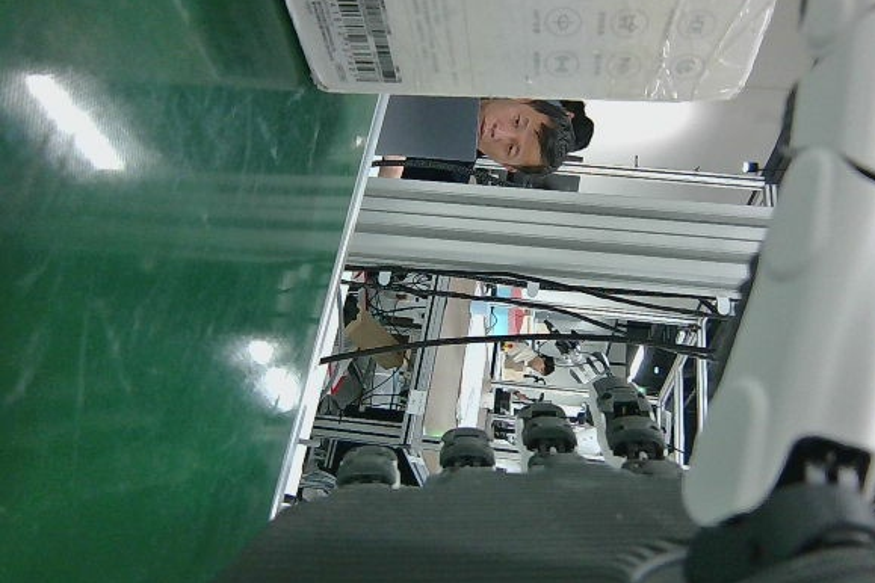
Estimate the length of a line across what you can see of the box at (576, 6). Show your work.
Real size ≈ 15.1 cm
Edges: (289, 6), (772, 6)
Apparent size = 772 - 289 = 483 px
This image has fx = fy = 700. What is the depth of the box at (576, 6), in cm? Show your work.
Distance = focal length × real size / apparent size = 700 × 15.1 / 483 = 21.9 cm
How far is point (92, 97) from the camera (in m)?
0.137
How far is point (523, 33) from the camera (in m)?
0.230
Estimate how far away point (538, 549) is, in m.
0.084
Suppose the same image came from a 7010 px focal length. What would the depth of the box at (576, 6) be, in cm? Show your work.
Distance = focal length × real size / apparent size = 7010 × 15.1 / 483 = 219.2 cm
